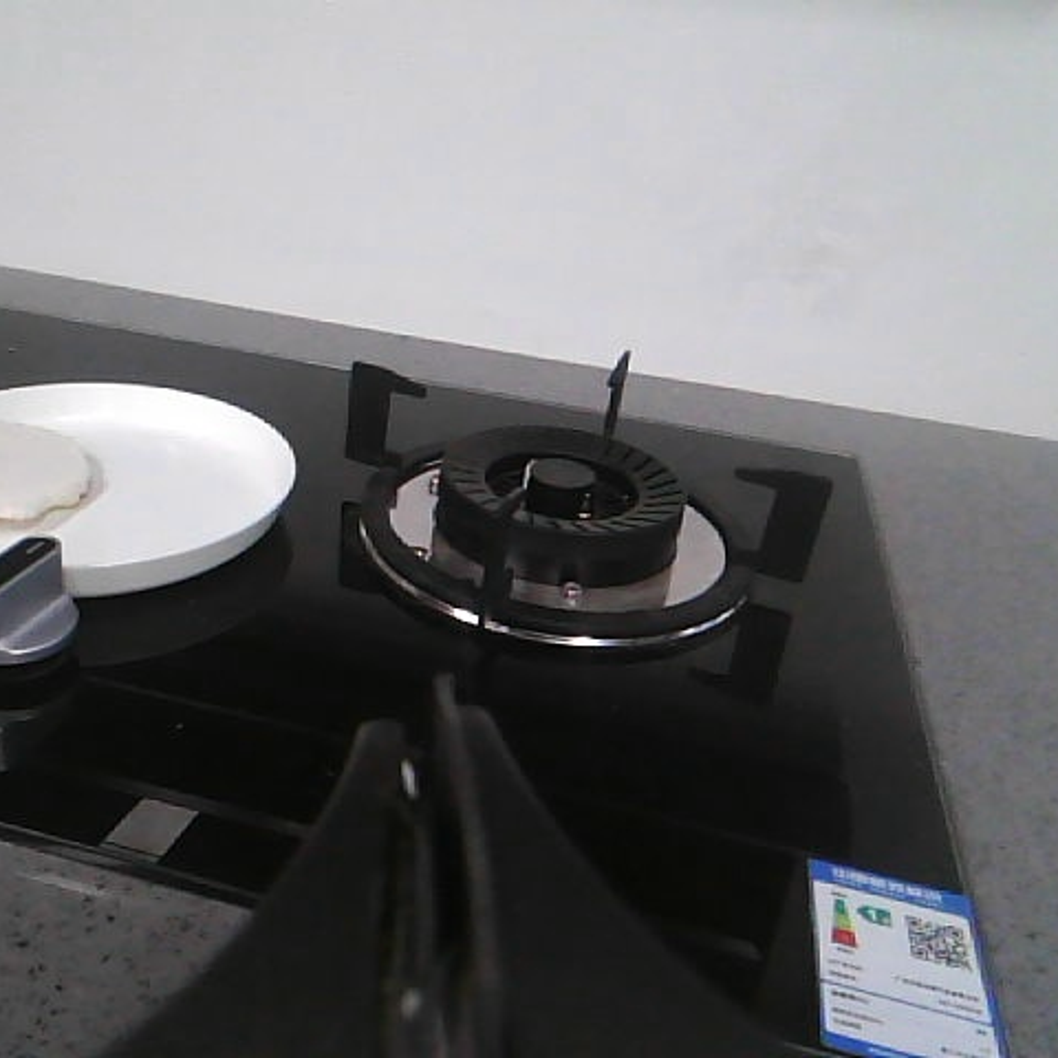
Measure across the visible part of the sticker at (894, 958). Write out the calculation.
Real span ≈ 4.8 cm
Edges: (814, 958), (984, 958)
Apparent span = 984 − 814 = 170 px
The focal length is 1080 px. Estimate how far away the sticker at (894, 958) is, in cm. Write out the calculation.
Depth = focal length × real span ÷ apparent span = 1080 × 4.8 ÷ 170 = 30.5 cm
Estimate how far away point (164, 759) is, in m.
0.347
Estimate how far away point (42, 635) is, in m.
0.372
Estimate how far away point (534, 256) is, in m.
0.725
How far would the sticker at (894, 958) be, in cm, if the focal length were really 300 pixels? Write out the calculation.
Depth = focal length × real span ÷ apparent span = 300 × 4.8 ÷ 170 = 8.5 cm
